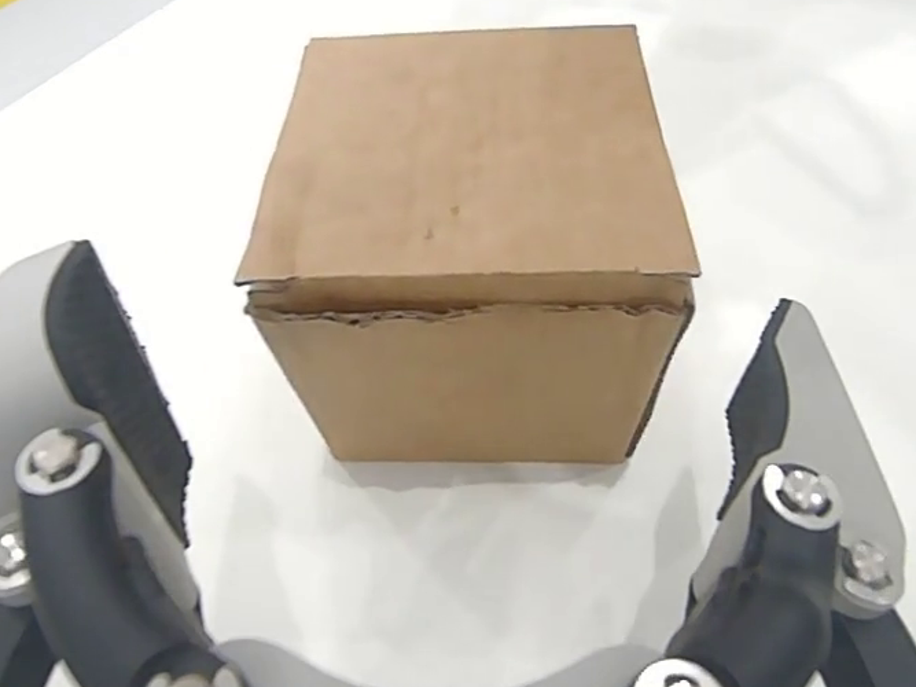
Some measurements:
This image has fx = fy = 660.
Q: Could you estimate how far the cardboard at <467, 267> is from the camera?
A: 11.2 cm
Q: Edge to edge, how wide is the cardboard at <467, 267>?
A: 7.8 cm
